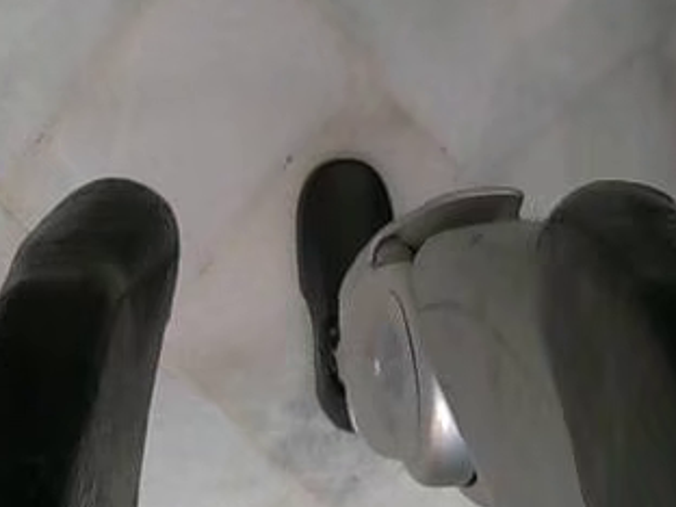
What is the distance between the camera and the point at (343, 490)?
=> Its depth is about 66.8 centimetres.
Range to the point at (271, 438)?
=> Its depth is about 65.6 centimetres.
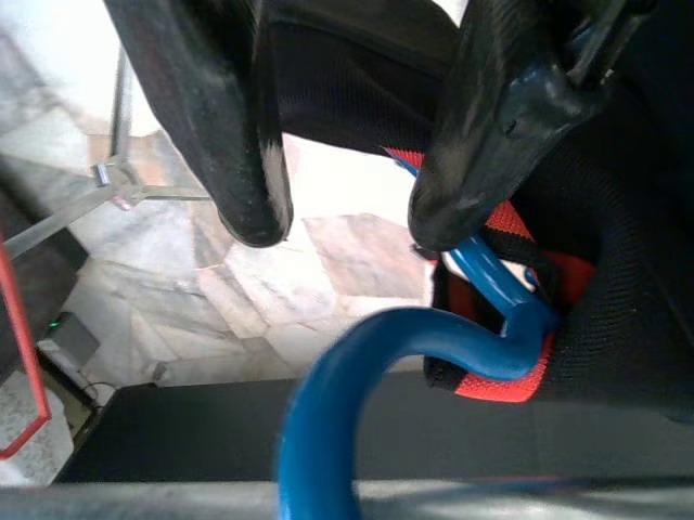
What is the distance between the camera and the point at (328, 299)?
=> Its depth is about 110.5 centimetres.
Range to the point at (217, 301)?
=> Its depth is about 120.6 centimetres.
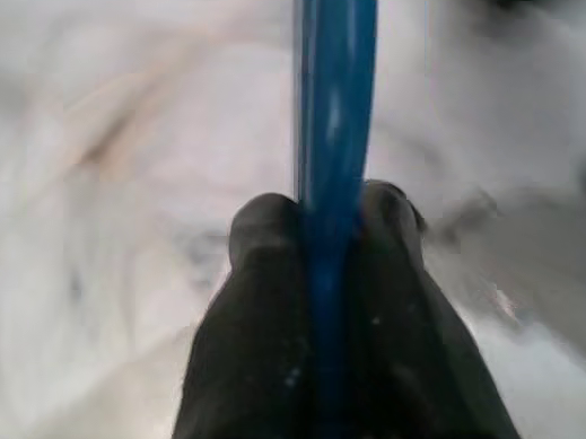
What is the distance between the camera and the point at (32, 323)?
=> Its depth is about 72.1 centimetres.
Range to the point at (113, 323)?
=> Its depth is about 71.2 centimetres.
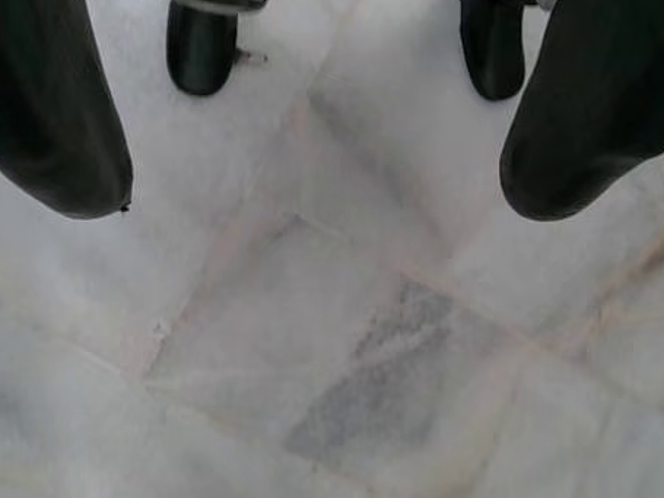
What is the distance between the camera and the point at (148, 51)?
=> Its depth is about 60.6 centimetres.
Range to the point at (362, 425)?
=> Its depth is about 71.1 centimetres.
